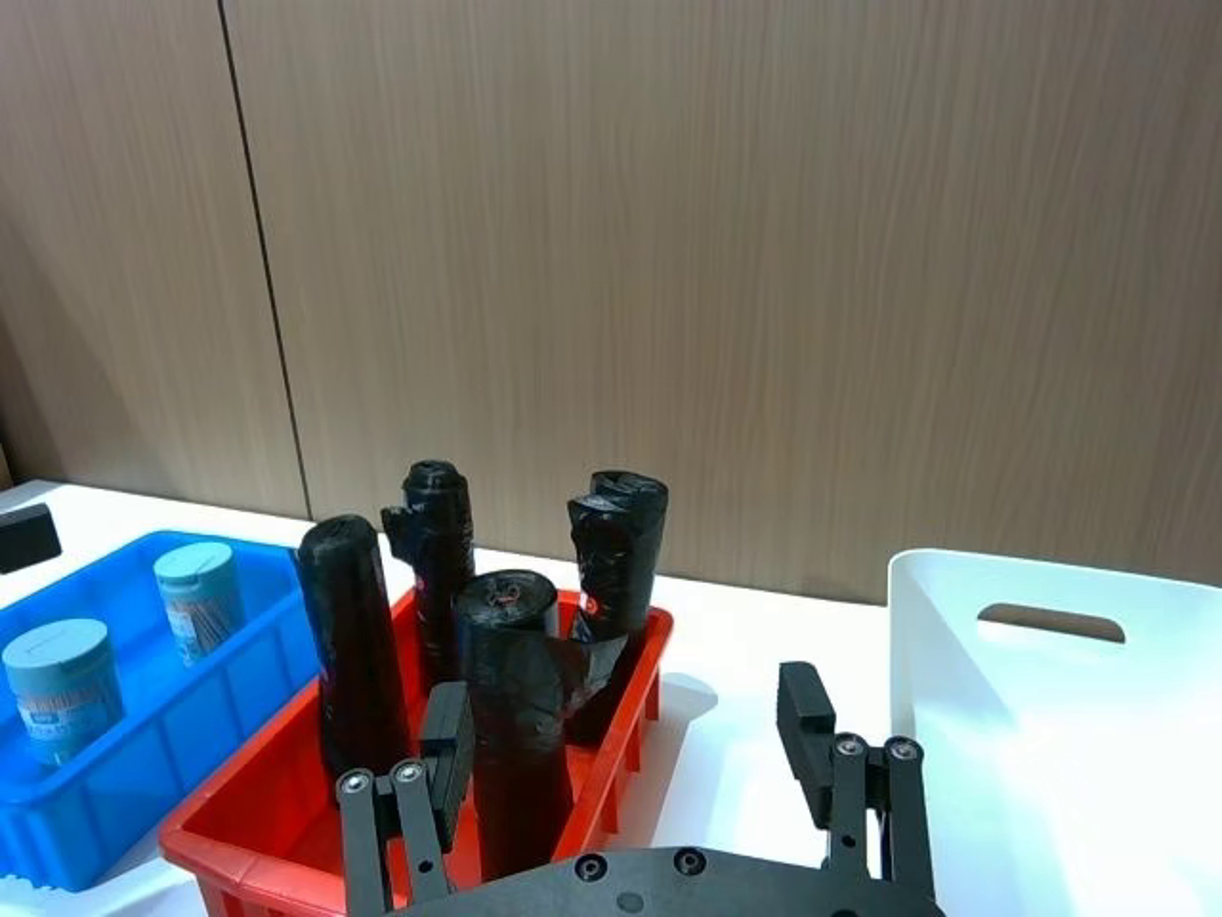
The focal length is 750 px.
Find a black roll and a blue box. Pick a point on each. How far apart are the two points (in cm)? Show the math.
Black roll: at (363, 721), depth ≈ 38.8 cm
Blue box: at (69, 820), depth ≈ 35.4 cm
Difference across the image ≈ 13.4 cm
Depth difference = 38.8 - 35.4 = 3.4 cm
Straight-line distance = sqrt(difference across the image^2 + depth difference^2) = sqrt(13.4^2 + 3.4^2) = 13.8 cm
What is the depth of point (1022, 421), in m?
0.526
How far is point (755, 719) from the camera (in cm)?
48.8
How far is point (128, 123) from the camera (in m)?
0.666
